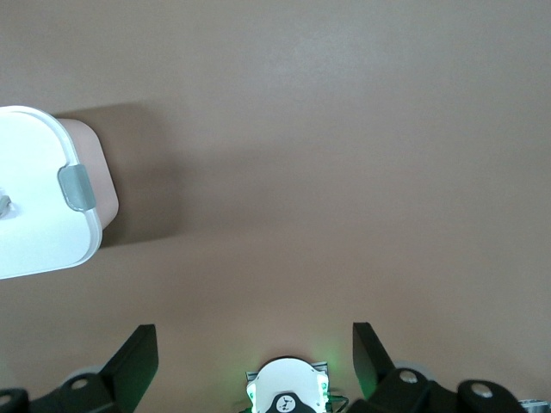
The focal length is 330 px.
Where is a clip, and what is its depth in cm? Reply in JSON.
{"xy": [76, 188], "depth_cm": 45.9}
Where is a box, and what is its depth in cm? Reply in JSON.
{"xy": [39, 202], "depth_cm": 46.4}
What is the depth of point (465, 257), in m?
0.67
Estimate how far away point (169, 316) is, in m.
0.70
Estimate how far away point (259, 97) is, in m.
0.57
